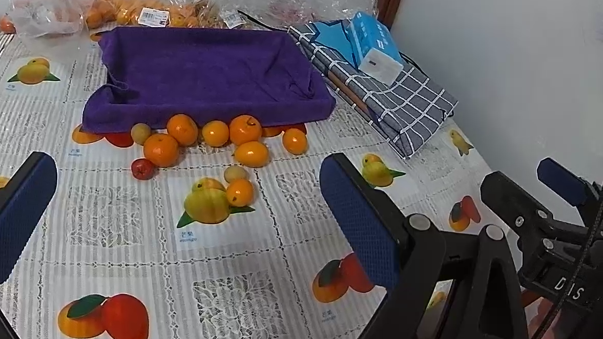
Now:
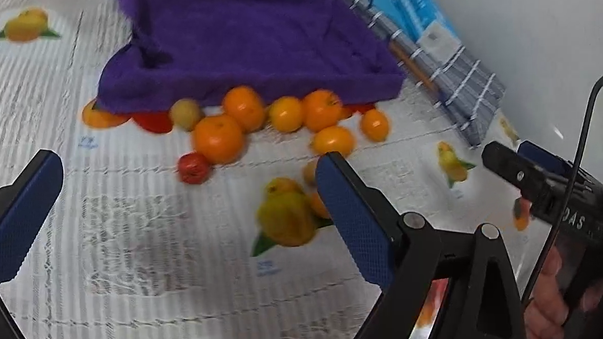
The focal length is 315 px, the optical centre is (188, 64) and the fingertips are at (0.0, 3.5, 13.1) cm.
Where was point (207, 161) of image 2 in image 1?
[153, 164]
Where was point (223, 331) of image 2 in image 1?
[152, 275]
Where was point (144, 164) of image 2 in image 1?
[111, 166]
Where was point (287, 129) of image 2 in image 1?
[216, 144]
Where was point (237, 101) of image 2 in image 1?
[176, 124]
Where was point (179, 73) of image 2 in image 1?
[140, 106]
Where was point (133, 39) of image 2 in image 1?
[108, 82]
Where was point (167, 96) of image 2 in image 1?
[130, 121]
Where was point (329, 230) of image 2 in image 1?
[239, 215]
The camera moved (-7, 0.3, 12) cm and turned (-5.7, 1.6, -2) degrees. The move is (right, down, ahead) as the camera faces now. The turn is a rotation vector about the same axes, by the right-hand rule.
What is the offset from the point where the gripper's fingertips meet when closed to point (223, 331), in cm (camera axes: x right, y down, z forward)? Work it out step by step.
Match in image 1: (152, 275)
Lens distortion: too large to triangulate
Depth by eye ≈ 14.6 cm
Right of the camera ≈ 2.2 cm
Down from the camera ≈ 17.0 cm
Offset = (right, down, depth) - fingertips = (2.2, 17.0, 14.6) - (0.0, 3.5, 13.1) = (2.2, 13.5, 1.5) cm
Would the fingertips close on that exact spot? no
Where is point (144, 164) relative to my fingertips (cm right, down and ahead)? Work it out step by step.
Match in image 1: (111, 166)
Lens distortion: too large to triangulate
Depth by eye ≈ 24.0 cm
Right of the camera ≈ -3.6 cm
Down from the camera ≈ 7.9 cm
Offset = (right, down, depth) - fingertips = (-3.6, 7.9, 24.0) - (0.0, 3.5, 13.1) = (-3.6, 4.4, 10.9) cm
Would the fingertips close on that exact spot? no
